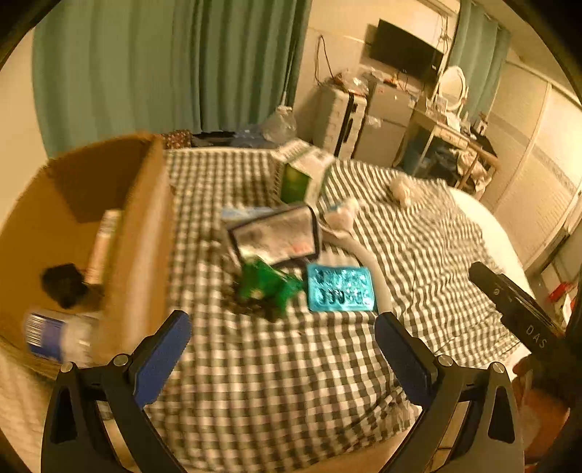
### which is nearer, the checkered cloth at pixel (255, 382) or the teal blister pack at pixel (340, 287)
the checkered cloth

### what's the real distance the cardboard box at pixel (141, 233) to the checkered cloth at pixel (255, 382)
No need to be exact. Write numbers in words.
one hundred eighty-four millimetres

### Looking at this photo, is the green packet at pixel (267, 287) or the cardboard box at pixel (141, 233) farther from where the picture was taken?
the green packet

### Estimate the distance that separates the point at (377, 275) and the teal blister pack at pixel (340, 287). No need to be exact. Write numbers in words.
sixty-seven millimetres

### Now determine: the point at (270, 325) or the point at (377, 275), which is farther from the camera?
the point at (377, 275)

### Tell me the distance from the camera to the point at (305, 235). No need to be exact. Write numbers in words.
two hundred ninety-eight millimetres

